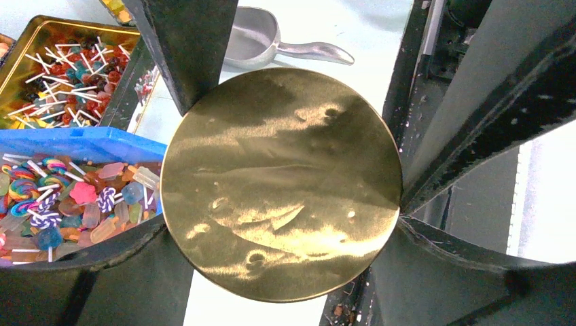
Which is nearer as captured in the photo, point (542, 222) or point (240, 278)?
point (240, 278)

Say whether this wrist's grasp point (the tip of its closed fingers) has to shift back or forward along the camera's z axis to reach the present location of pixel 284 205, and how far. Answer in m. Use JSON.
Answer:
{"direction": "back", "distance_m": 0.055}

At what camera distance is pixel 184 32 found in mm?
87

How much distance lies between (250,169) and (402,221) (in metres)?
0.054

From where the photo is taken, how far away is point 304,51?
33.6cm

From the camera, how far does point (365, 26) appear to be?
0.383 meters

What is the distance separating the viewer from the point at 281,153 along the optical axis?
0.329ft

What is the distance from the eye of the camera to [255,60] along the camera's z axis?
0.356 m

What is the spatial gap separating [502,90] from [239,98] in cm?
8.0

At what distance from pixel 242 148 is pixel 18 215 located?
314 mm

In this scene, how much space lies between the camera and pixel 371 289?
0.082m

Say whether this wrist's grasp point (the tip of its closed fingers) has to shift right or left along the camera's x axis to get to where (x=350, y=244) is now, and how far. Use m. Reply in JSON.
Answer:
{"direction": "right", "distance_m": 0.021}

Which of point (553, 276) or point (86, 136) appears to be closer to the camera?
point (553, 276)

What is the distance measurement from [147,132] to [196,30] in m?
0.323

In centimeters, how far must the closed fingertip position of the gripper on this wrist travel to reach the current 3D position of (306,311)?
19.2

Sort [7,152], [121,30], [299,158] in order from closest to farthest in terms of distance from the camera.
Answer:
[299,158] → [7,152] → [121,30]

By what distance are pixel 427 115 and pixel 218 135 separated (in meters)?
0.299

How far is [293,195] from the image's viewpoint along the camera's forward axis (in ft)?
0.313

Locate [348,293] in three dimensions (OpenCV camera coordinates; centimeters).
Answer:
(5.8, 13.1, 29.3)

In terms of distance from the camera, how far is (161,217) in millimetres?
103

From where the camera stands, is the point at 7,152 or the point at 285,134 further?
the point at 7,152

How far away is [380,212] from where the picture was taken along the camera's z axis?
3.72 inches

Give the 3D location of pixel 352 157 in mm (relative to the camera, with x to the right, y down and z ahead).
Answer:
(21, -2, 100)

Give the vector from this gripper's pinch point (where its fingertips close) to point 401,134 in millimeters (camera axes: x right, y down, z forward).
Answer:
(130, -51, 182)

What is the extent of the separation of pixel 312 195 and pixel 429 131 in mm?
42

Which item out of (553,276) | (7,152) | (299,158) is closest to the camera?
(553,276)

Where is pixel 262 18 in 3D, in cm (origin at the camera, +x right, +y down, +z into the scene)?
(-3.5, -18.4, 36.8)
